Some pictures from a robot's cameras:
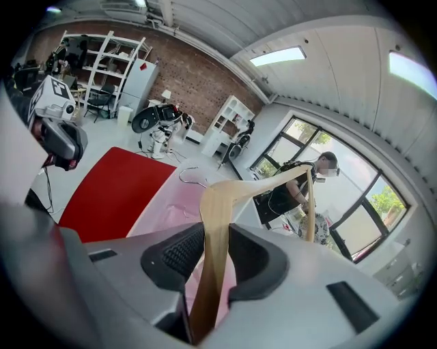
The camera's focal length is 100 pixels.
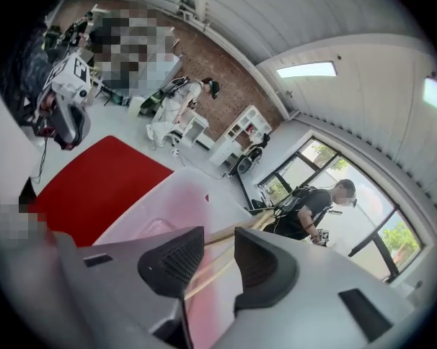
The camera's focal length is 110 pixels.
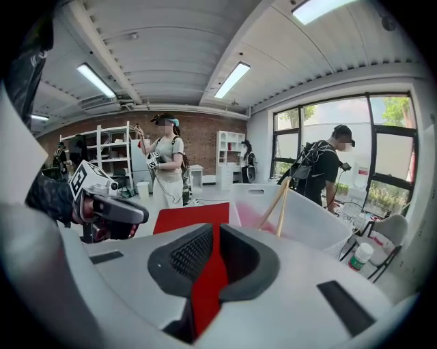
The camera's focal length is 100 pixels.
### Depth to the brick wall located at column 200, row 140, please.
3.70m

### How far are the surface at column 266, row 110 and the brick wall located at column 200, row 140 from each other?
2.59m

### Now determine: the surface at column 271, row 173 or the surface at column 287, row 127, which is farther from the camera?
the surface at column 271, row 173

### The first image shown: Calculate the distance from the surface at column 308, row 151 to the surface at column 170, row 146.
3.65m

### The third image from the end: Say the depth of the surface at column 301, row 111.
2.22m

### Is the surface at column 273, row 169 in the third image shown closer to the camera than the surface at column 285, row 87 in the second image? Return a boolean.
false

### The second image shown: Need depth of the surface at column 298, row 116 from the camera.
2.83m

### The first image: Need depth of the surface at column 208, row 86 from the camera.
2.66m

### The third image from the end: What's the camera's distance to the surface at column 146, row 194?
0.38m

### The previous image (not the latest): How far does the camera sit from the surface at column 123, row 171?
0.36m

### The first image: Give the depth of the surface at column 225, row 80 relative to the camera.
2.65m

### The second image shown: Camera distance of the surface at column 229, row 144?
3.10m

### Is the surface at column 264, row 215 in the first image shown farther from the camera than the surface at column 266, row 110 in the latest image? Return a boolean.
false

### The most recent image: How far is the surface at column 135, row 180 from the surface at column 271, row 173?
4.49m

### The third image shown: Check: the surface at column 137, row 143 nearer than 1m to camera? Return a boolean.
false

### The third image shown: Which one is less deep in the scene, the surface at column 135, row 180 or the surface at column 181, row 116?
the surface at column 135, row 180

